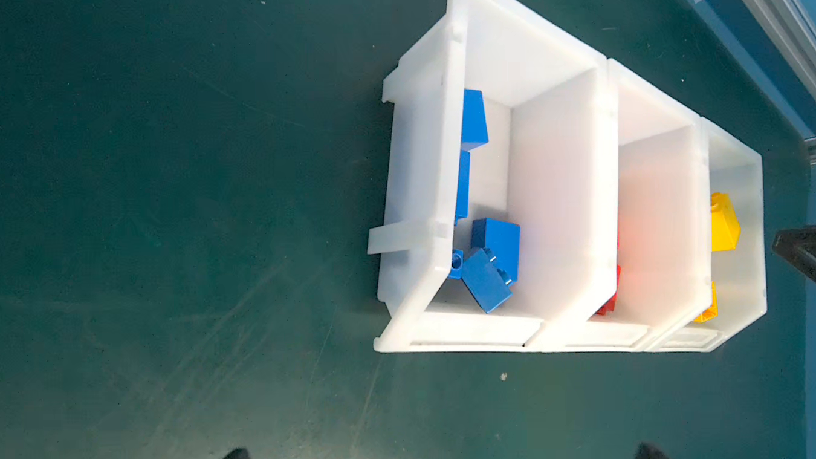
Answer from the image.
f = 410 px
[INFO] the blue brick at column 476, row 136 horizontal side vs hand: Right.
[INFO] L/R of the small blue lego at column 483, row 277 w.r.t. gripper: Right.
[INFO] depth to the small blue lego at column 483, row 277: 238 mm.
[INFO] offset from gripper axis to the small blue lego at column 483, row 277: Right 26 mm and down 48 mm.
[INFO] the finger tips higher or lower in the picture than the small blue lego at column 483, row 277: Lower.
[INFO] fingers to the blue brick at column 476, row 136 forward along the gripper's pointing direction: 186 mm.
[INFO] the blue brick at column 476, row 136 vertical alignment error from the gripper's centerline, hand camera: Up 17 mm.
